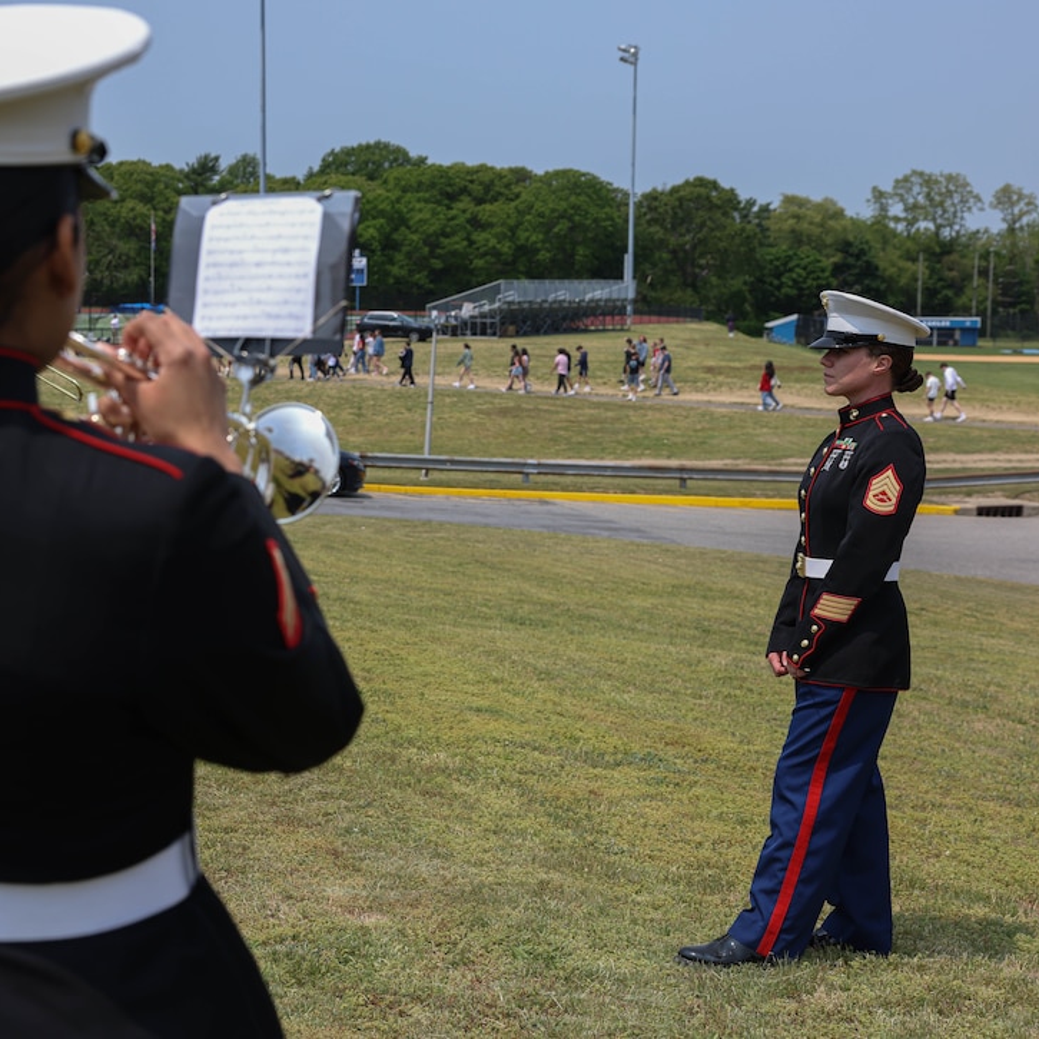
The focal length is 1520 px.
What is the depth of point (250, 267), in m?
2.16
